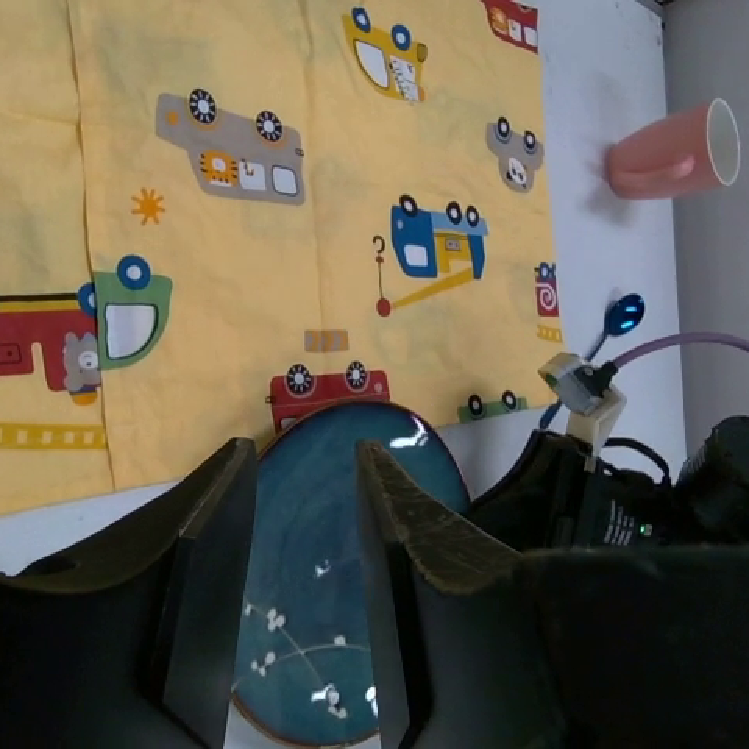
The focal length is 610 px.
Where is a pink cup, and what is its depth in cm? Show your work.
Location: (687, 152)
Opposite edges: (664, 118), (681, 194)
Apparent size = sqrt((681 - 664)^2 + (194 - 118)^2) = 78 px
True size ≈ 7.7 cm
Depth = focal length * true size / apparent size = 610 * 7.7 / 78 = 60.2 cm
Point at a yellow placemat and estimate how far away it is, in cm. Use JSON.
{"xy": [261, 211], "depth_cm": 37.2}
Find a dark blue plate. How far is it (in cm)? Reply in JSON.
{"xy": [306, 690], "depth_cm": 36.8}
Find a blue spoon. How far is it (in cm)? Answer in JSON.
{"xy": [624, 312], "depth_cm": 62.9}
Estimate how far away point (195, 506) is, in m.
0.098
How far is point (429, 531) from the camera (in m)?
0.087
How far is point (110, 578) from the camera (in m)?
0.065
